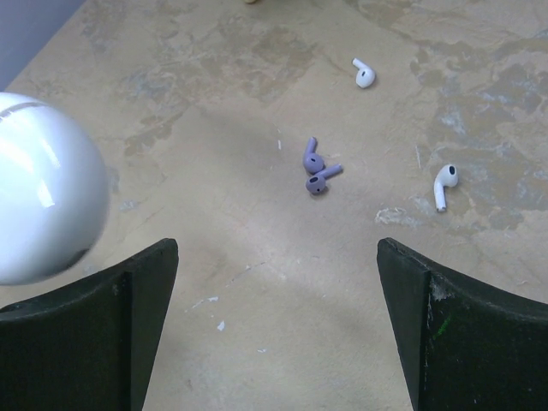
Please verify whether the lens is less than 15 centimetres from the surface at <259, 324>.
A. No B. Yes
A.
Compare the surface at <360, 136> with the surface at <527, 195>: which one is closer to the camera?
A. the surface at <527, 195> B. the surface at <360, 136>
A.
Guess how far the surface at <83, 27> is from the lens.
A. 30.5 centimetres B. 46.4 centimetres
B.
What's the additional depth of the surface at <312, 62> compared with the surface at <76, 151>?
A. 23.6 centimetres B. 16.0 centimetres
A.
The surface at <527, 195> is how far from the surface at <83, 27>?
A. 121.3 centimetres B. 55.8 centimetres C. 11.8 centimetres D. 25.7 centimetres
B.
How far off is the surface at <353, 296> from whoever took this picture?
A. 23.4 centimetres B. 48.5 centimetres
A.
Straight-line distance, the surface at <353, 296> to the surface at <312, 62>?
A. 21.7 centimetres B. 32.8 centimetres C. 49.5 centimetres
A.
